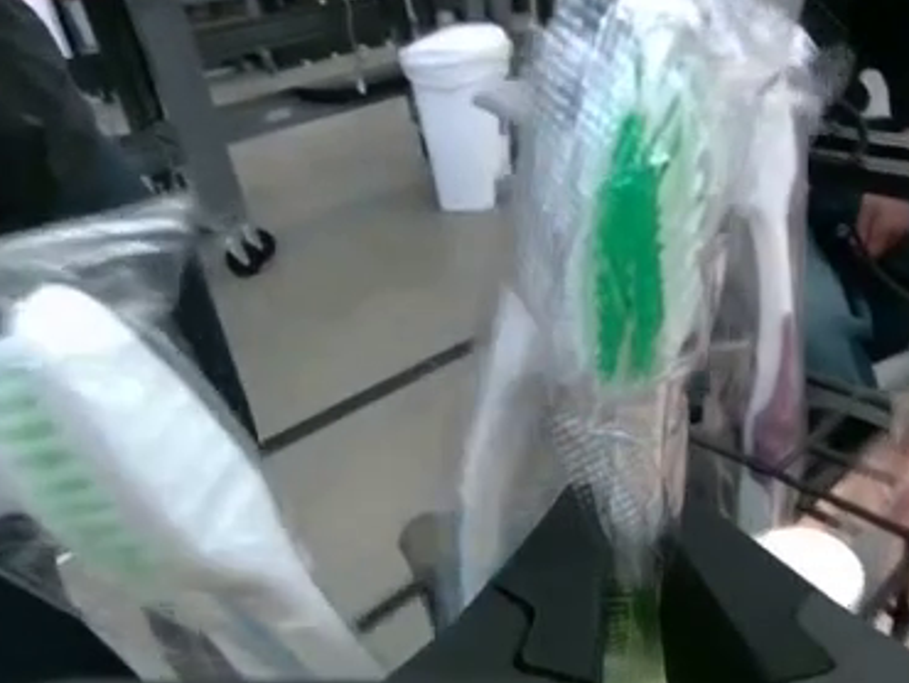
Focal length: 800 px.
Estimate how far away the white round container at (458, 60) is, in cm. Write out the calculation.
Actual size ~ 64.9 cm
Edges: (454, 25), (454, 210)
Apparent size = 210 - 25 = 185 px
Depth = focal length * actual size / apparent size = 800 * 64.9 / 185 = 280.6 cm
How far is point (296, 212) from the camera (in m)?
3.233
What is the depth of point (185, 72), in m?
2.535
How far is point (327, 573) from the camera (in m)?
1.484
